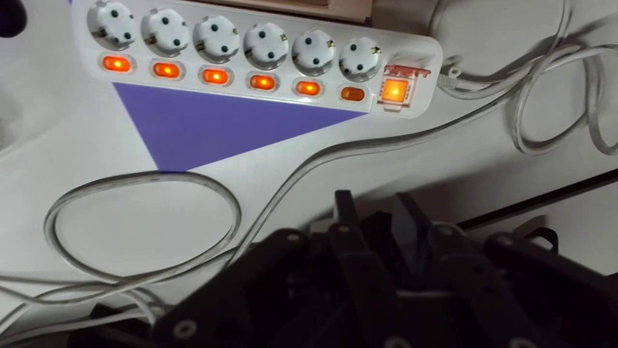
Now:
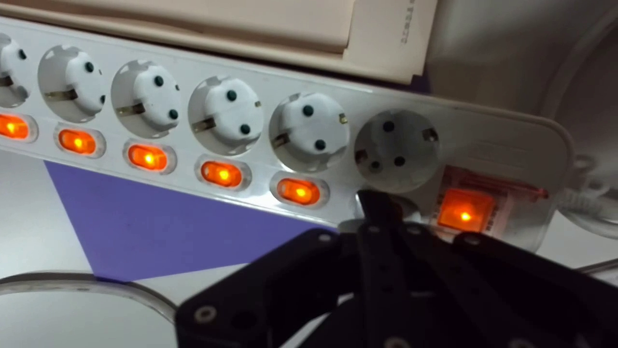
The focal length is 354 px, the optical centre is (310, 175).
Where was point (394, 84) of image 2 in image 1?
[355, 23]
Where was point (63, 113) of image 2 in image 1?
[156, 52]
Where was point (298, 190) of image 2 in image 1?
[308, 87]
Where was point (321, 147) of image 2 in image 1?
[316, 62]
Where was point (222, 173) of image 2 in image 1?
[263, 81]
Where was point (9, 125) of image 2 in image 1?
[116, 63]
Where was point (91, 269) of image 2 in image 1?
[156, 166]
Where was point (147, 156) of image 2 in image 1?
[215, 75]
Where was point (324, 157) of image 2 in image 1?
[318, 68]
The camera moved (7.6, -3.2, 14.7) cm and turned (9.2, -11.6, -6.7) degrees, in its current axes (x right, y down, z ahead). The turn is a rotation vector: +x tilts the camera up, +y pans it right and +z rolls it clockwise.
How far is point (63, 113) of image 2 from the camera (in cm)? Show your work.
Match in image 1: (156, 52)
Lens distortion: small
Without the rotation = (156, 52) rotated by (-9.2, 11.6, 6.7) degrees = (250, 107)
Parallax in x = 250 − 63 = 187 px
Pixels from centre = 250 − 310 = -60 px
Depth = (focal length × move right − pixels from centre × move ahead) ÷ parallax = (354 × 7.6 − (-60) × 14.7) ÷ 187 = (2690.4 − (-882)) ÷ 187 = 3572.4 ÷ 187 = 19.1 cm
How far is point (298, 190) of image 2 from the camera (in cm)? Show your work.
Match in image 1: (308, 87)
Lens distortion: small
Without the rotation = (308, 87) rotated by (-9.2, 11.6, 6.7) degrees = (387, 149)
Parallax in x = 387 − 298 = 89 px
Pixels from centre = 387 − 310 = 77 px
Depth = (focal length × move right − pixels from centre × move ahead) ÷ parallax = (354 × 7.6 − 77 × 14.7) ÷ 89 = (2690.4 − 1131.9) ÷ 89 = 1558.5 ÷ 89 = 17.5 cm
